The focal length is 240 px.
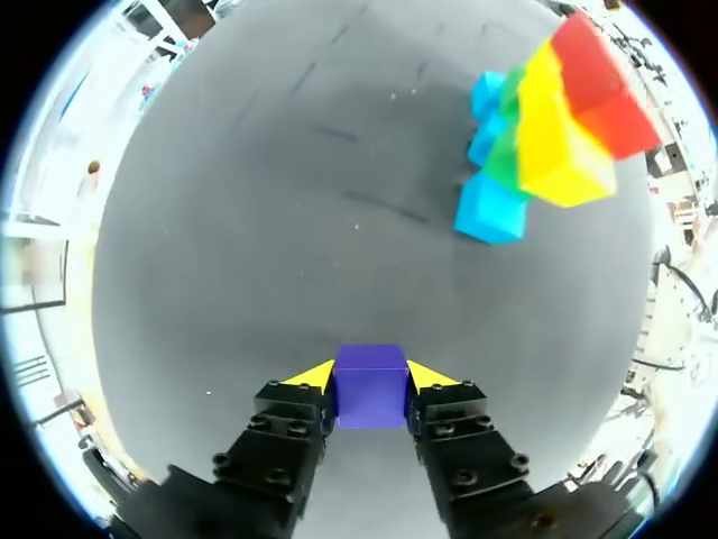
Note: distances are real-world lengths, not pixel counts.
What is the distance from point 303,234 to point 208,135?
124 millimetres

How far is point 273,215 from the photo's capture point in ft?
0.436

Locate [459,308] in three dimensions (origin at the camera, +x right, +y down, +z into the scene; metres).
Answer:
(0.055, 0.021, 0.137)

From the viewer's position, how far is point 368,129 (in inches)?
5.20

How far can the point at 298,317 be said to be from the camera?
13.6 centimetres

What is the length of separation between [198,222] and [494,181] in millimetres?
188

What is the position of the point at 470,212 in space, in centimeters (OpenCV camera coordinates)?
(5.3, -3.2, 11.3)

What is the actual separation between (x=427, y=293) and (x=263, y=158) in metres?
0.137

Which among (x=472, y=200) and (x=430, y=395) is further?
(x=472, y=200)

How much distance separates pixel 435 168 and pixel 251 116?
0.454 feet

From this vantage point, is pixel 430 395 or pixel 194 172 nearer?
pixel 430 395

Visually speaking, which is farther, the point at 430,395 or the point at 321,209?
the point at 321,209

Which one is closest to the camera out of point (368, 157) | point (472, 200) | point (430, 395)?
point (430, 395)

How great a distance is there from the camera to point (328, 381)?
0.284 ft

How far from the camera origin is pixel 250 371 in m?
0.136

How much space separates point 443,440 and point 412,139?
15.7cm

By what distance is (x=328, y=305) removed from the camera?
0.445 feet

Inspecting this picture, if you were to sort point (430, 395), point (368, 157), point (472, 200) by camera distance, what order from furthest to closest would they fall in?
point (368, 157) → point (472, 200) → point (430, 395)

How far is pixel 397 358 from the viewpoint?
10.1cm

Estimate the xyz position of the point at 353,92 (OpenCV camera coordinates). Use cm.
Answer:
(-1.1, -12.9, 13.1)

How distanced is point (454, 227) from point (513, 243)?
0.045m

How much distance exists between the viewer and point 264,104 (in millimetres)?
130

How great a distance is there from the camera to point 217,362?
136mm
